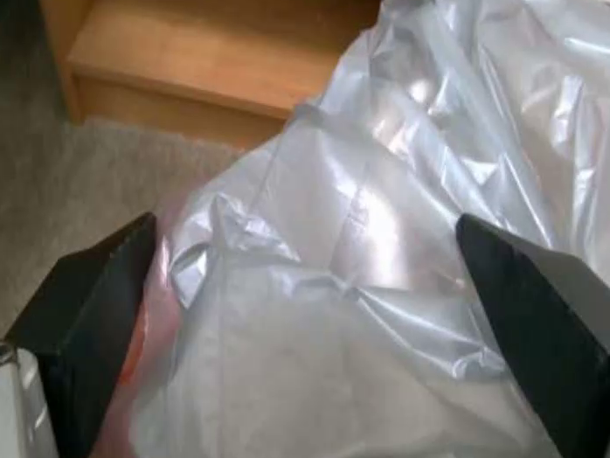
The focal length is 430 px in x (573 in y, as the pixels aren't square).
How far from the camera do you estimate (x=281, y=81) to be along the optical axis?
449 millimetres

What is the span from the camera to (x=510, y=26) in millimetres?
152

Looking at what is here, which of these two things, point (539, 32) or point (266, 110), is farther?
point (266, 110)

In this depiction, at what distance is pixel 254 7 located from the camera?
0.49 metres

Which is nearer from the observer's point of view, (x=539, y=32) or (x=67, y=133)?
(x=539, y=32)

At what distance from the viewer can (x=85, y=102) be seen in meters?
0.46

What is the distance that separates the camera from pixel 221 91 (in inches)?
16.70

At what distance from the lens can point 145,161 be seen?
0.46 meters

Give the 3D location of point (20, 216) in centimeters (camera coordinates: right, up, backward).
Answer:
(-29.2, 1.0, -41.0)

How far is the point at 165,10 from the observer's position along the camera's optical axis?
45.8 centimetres

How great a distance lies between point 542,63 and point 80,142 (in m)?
0.46

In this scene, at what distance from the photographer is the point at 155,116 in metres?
0.46

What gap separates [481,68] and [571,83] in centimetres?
2.8

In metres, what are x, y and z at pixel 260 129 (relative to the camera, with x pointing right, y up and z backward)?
(-0.048, 0.080, -0.455)

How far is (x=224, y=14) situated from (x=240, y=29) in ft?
0.08

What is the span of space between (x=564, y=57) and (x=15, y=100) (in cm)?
53.4

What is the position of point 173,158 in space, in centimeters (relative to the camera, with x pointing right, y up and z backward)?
(-14.9, 6.0, -47.0)

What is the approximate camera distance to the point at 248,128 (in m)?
0.46

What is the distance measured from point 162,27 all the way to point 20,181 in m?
0.20

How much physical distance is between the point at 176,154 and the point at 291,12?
0.18 m
